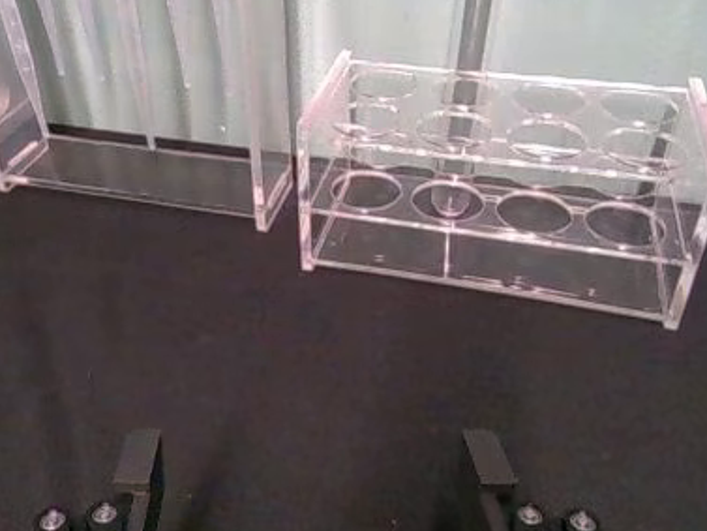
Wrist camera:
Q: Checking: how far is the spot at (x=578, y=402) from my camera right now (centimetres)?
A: 27.6 centimetres
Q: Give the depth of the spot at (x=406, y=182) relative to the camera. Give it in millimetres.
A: 362 millimetres
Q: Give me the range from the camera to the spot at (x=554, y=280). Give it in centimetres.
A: 32.3 centimetres
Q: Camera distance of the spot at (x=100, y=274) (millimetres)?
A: 325 millimetres
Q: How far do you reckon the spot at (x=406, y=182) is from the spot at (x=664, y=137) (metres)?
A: 0.117 metres
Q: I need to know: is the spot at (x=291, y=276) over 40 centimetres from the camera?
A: no
